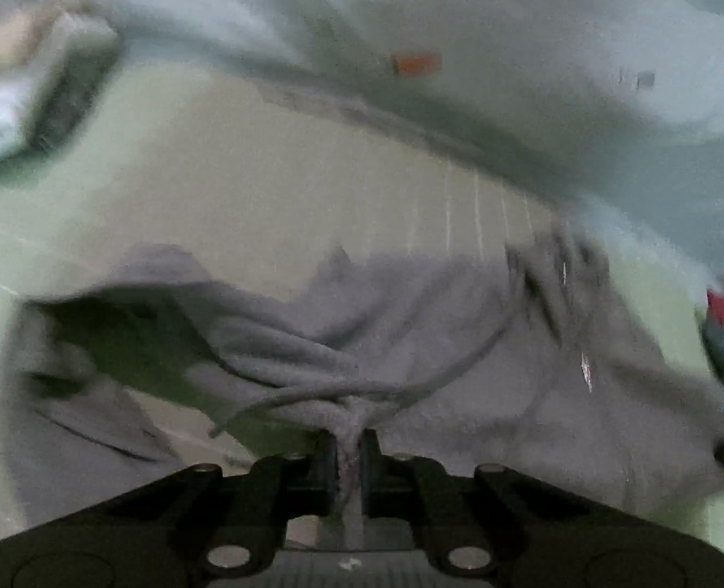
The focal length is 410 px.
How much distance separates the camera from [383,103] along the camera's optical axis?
0.490 m

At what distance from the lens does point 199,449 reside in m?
0.194

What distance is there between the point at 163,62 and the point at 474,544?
64.6 cm

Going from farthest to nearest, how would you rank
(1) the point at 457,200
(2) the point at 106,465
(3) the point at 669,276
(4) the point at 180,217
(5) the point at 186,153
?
(3) the point at 669,276
(1) the point at 457,200
(5) the point at 186,153
(4) the point at 180,217
(2) the point at 106,465

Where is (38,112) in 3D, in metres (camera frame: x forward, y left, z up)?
(0.289, 0.322, 0.200)

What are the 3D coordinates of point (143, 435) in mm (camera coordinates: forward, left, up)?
(184, 116, -72)

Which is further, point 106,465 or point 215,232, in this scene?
point 215,232

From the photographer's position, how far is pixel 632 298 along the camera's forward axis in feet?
1.461

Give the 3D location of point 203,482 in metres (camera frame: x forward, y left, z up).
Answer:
(0.082, 0.037, -0.042)

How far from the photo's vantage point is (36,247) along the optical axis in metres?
0.241

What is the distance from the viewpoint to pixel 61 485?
0.475 ft

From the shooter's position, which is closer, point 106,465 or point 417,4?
point 106,465

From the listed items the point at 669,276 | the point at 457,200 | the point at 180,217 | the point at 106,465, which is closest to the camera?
the point at 106,465

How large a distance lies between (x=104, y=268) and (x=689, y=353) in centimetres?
66.6

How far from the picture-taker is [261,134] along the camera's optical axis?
41.3cm

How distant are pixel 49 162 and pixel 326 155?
11.45 inches

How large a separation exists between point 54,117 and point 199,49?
9.47 inches

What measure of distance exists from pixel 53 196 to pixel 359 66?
1.217 feet

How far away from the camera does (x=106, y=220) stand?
278mm

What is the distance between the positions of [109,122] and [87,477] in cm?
38.4

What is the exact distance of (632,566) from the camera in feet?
0.148

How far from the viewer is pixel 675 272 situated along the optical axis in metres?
0.555

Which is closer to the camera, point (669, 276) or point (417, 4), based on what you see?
point (417, 4)
